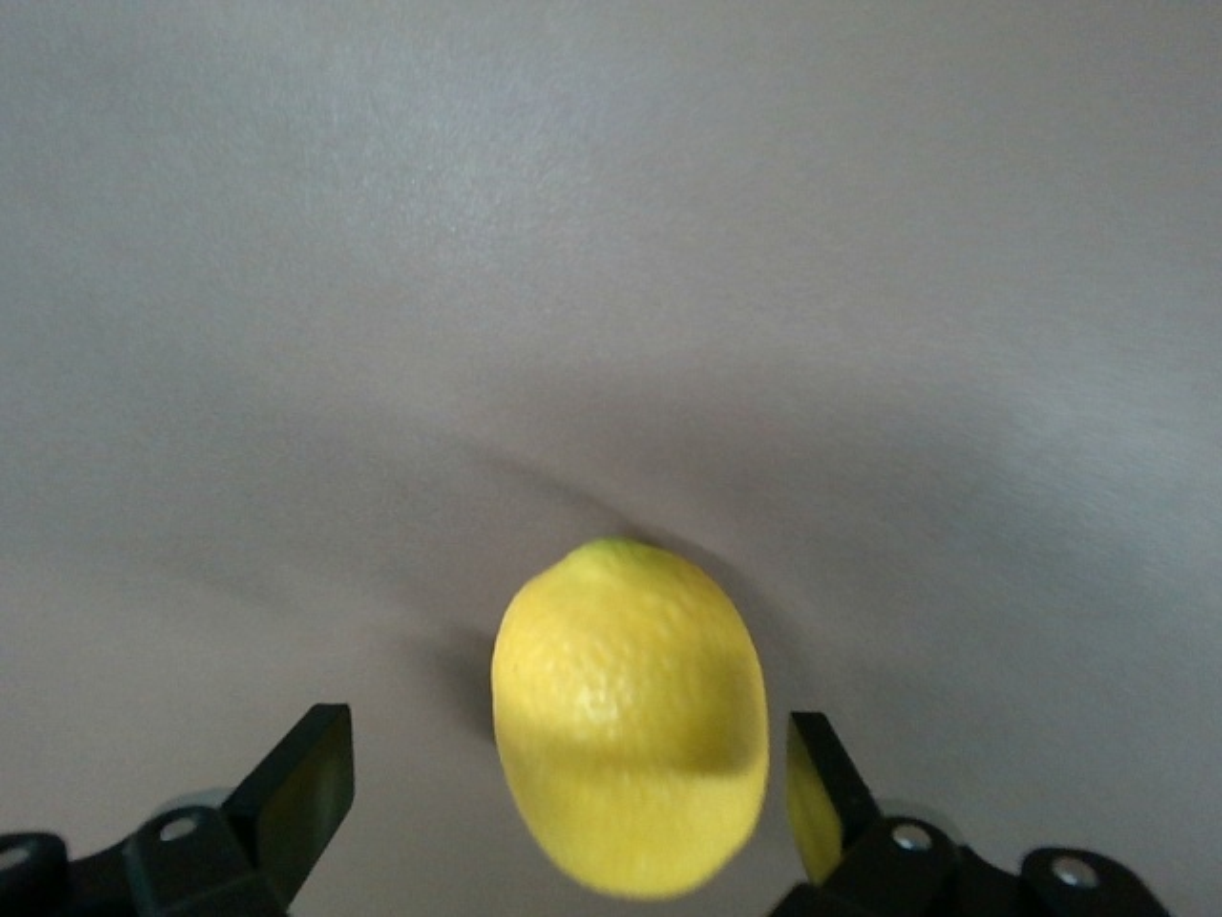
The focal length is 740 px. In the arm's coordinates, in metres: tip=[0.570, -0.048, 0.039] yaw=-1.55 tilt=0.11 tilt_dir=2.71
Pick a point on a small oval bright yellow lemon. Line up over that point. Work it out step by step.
Small oval bright yellow lemon: pixel (631, 709)
Where the gripper would land: (570, 746)
Gap right in the picture ≈ 0.014 m
Gap up in the picture ≈ 0.019 m
Picture right, in the arm's axes = (cos(yaw), sin(yaw)) = (cos(-1.55), sin(-1.55)) = (0.021, -1.000)
Picture up, in the arm's axes = (-sin(yaw), cos(yaw)) = (1.000, 0.021)
Move = gap right · picture right + gap up · picture up = 0.014 · (0.021, -1.000) + 0.019 · (1.000, 0.021) = (0.019, -0.014) m
Goal = tip + move = (0.570, -0.048) + (0.019, -0.014) = (0.589, -0.062) m
Distance to move = √(0.019² + (-0.014)²) = 0.024 m
Already lined up (within 0.02 m)? 0.024 ≥ 0.02, so no
